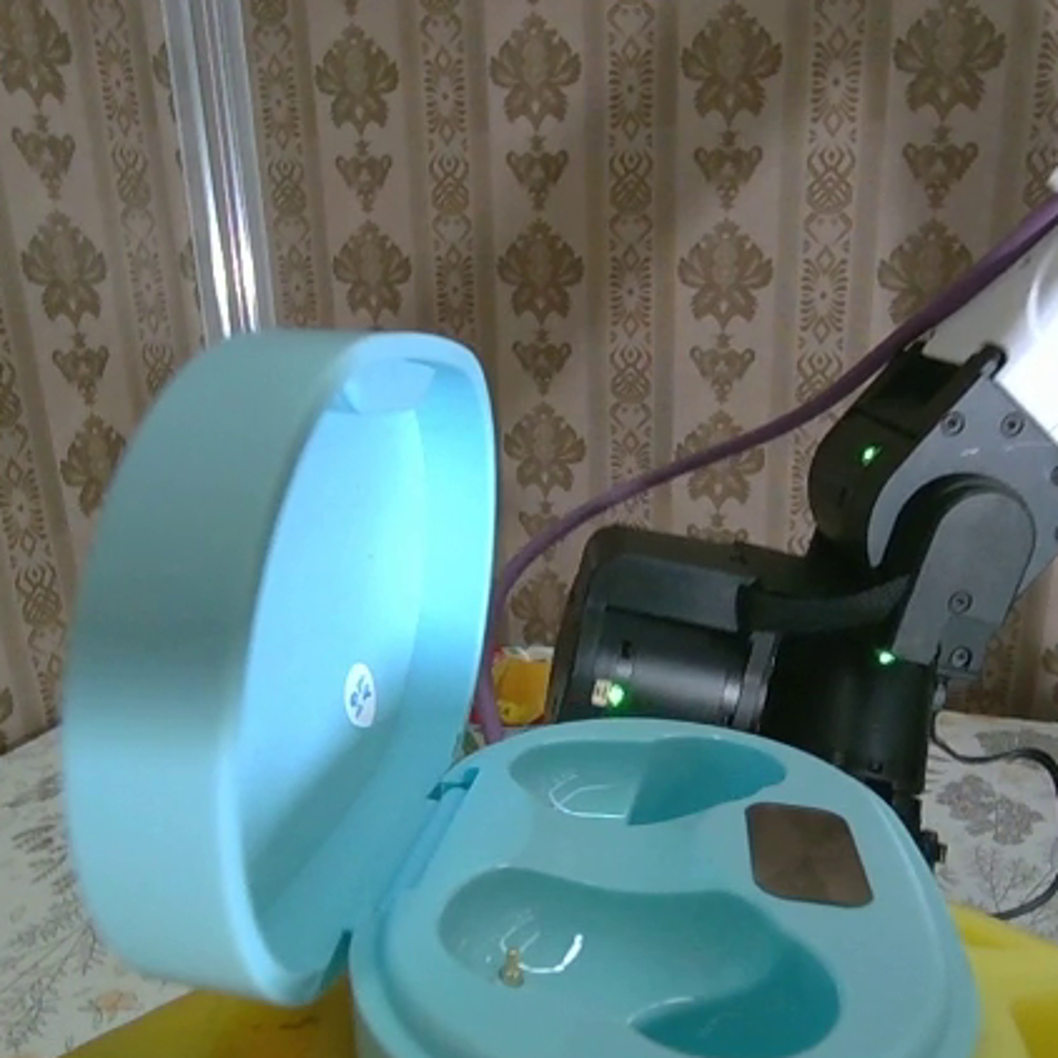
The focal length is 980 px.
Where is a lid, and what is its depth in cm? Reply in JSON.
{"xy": [256, 482], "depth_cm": 5.1}
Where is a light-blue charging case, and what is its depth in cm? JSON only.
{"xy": [763, 996], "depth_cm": 6.3}
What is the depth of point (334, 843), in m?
0.077
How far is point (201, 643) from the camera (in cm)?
4.8
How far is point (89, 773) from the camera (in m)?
0.050
